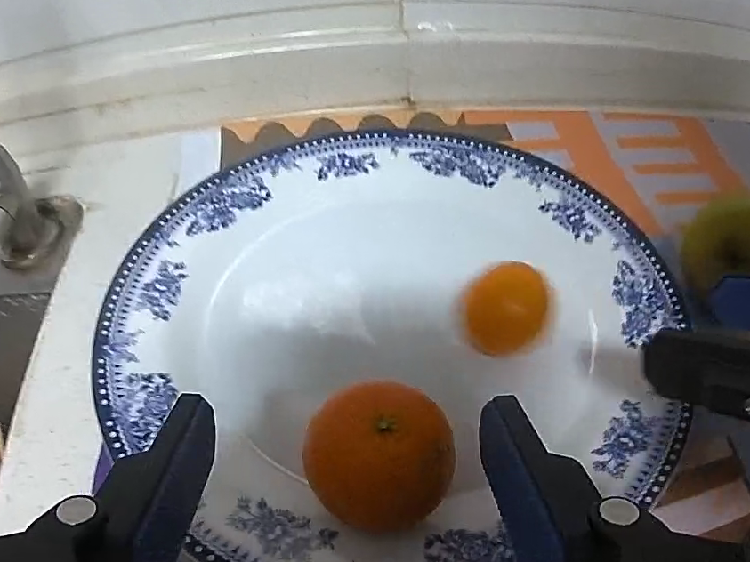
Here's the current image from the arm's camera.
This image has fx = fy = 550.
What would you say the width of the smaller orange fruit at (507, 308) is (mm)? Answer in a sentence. The smaller orange fruit at (507, 308) is approximately 32 mm in width.
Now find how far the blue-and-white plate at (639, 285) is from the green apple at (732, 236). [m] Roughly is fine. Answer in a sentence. The actual distance between the green apple at (732, 236) and the blue-and-white plate at (639, 285) is close to 0.04 m.
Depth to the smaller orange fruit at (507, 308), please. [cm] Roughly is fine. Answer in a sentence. The camera sees the smaller orange fruit at (507, 308) at a depth of 17 cm.
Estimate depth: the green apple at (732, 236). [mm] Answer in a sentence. The green apple at (732, 236) appears at a camera distance of 169 mm.
